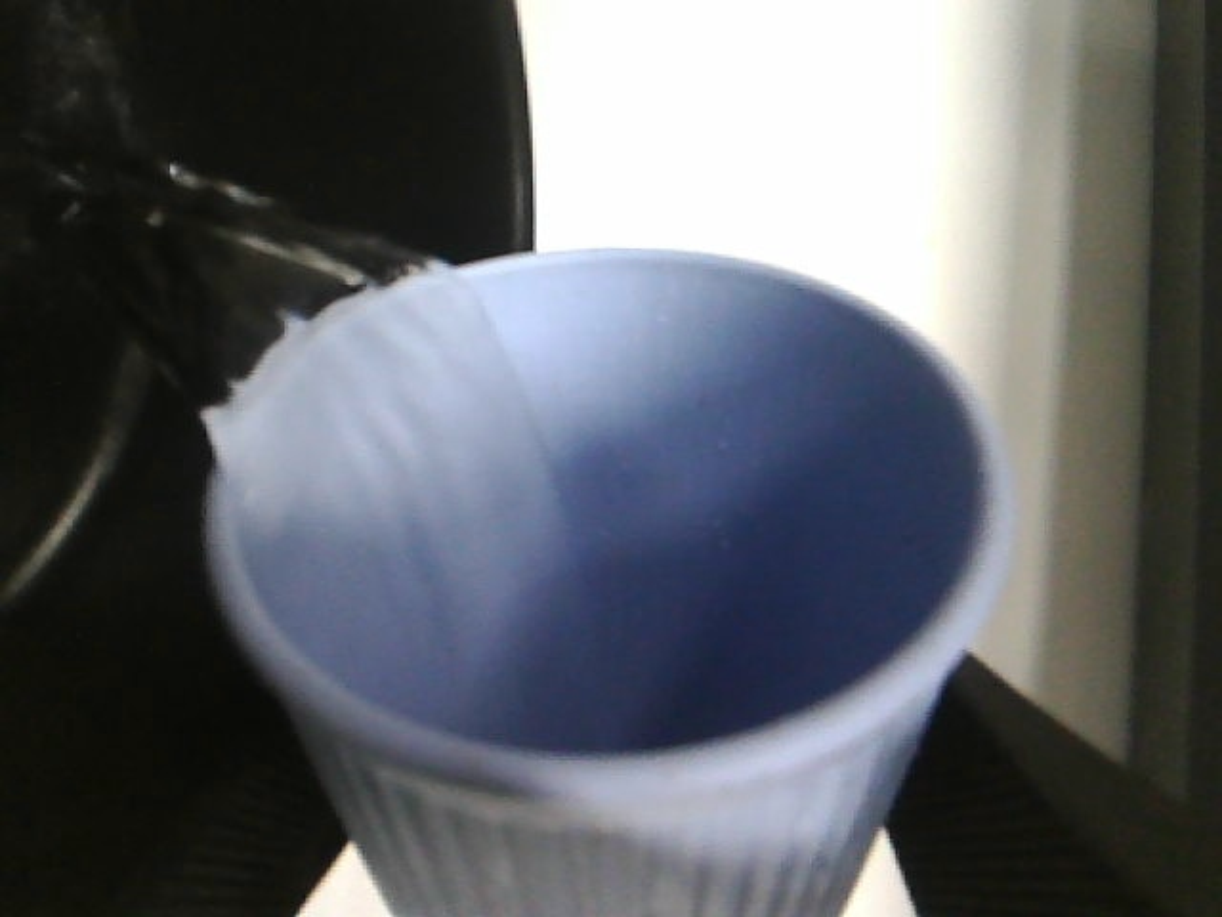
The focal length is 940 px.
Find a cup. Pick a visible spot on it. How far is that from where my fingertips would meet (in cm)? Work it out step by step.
Where the fingertips would meet: pixel (629, 694), depth: about 11.7 cm
Cup: pixel (608, 631), depth: about 15.8 cm
Ahead = object depth - fingertip depth = 15.8 - 11.7 = 4.1 cm
Right of the fingertips: about -0.2 cm
Down from the fingertips: about 0.1 cm
Straight-line distance = sqrt(ahead^2 + right^2 + down^2) = sqrt(4.1^2 + (-0.2)^2 + 0.1^2) = 4.1 cm
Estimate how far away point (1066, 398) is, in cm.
32.8
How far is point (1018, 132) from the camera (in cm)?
35.5
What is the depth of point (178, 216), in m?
0.181
